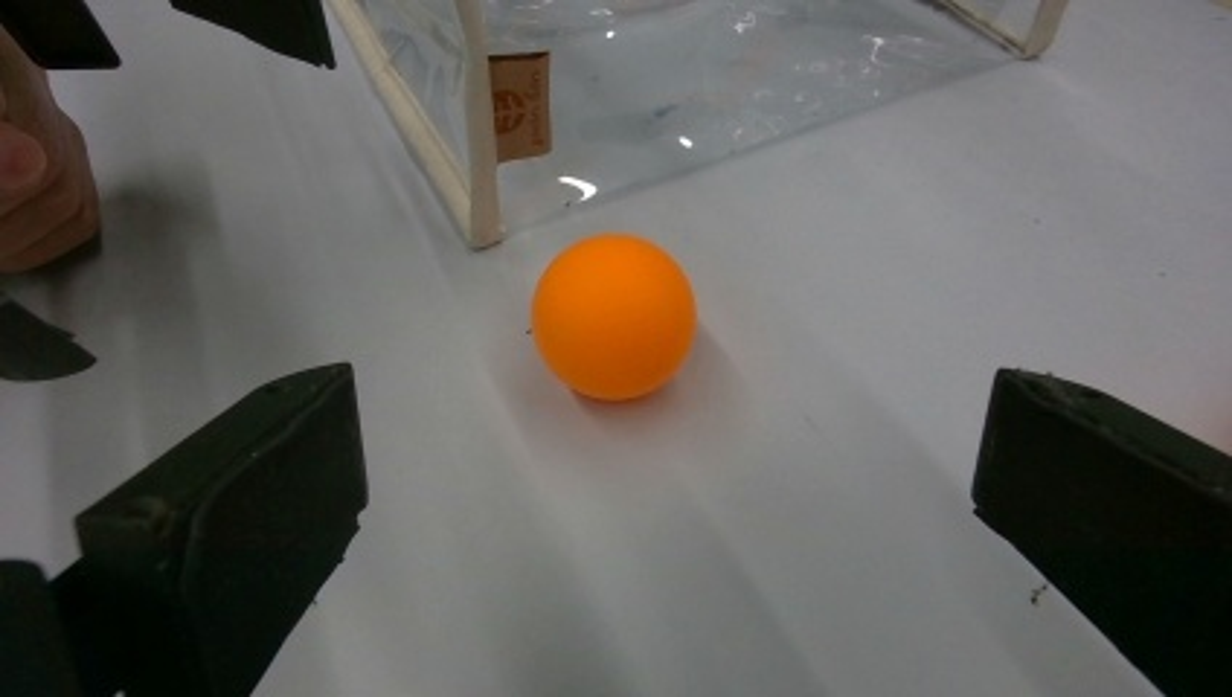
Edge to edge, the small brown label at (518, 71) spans 1.4 cm.
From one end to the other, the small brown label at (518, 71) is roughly 2.8 cm.
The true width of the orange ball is 3.8 cm.
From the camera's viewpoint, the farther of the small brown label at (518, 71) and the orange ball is the small brown label.
